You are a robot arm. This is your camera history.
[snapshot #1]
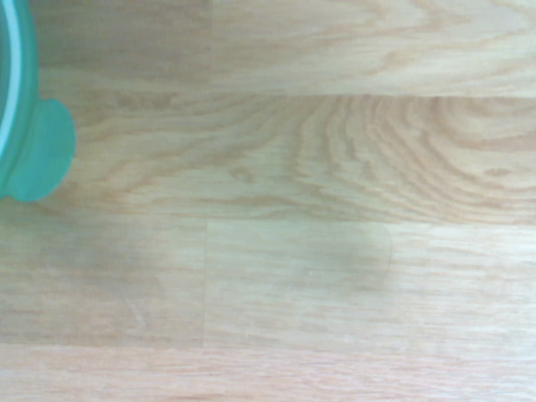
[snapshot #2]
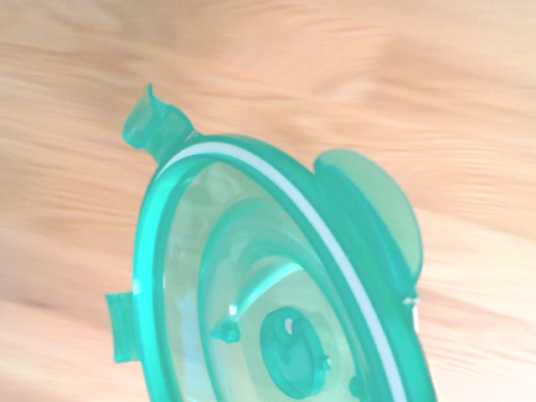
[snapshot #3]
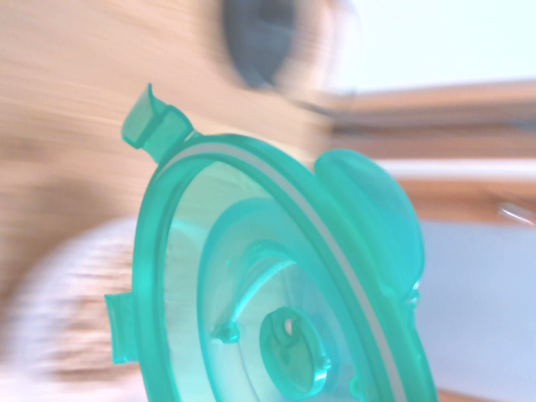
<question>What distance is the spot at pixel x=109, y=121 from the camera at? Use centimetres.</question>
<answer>42.0 centimeters.</answer>
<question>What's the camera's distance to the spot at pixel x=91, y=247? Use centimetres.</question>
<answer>40.5 centimeters.</answer>
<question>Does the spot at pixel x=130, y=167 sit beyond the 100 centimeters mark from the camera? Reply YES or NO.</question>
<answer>NO.</answer>
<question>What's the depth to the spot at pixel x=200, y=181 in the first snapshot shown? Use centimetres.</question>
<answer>20.0 centimeters.</answer>
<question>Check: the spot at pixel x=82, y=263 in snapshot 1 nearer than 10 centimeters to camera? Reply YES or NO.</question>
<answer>NO.</answer>
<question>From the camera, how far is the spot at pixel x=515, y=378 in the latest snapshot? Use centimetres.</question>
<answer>123.0 centimeters.</answer>
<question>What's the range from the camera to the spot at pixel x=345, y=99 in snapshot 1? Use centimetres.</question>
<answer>20.0 centimeters.</answer>
